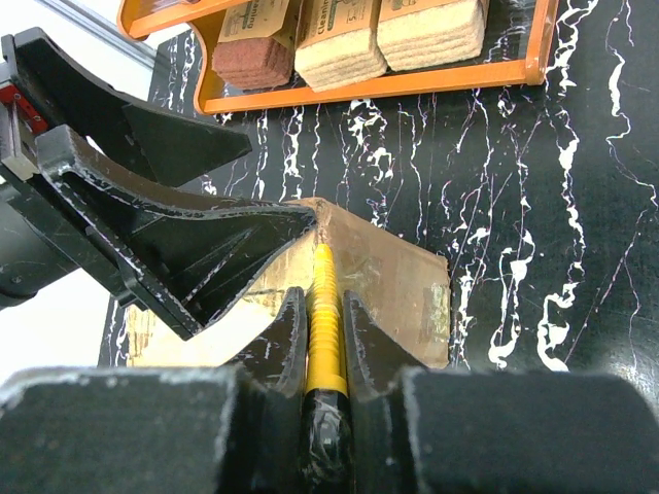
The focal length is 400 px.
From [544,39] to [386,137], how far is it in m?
0.176

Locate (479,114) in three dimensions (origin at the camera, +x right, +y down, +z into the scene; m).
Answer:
(0.148, -0.139, 0.407)

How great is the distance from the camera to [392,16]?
1.313ft

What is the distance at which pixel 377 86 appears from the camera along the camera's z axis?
0.452m

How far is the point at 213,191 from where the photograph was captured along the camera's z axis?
0.617 metres

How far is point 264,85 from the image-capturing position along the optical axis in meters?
0.558

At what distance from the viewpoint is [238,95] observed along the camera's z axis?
2.031 ft

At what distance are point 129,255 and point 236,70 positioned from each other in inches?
18.21

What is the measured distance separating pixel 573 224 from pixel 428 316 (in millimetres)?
146

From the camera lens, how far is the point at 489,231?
379mm

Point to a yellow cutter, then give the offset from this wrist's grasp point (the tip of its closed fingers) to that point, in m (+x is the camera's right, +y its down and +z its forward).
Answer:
(326,341), offset (0.000, 0.005, -0.039)

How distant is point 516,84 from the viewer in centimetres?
39.1

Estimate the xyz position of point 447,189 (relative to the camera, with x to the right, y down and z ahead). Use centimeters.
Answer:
(11.6, -6.3, 41.0)

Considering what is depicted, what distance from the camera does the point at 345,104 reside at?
507mm

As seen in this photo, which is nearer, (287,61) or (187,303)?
(187,303)

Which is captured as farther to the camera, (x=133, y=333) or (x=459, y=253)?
(x=459, y=253)

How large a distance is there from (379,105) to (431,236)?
0.581ft

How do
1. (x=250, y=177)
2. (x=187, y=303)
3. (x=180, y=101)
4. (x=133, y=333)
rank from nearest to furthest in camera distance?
(x=187, y=303) → (x=133, y=333) → (x=250, y=177) → (x=180, y=101)
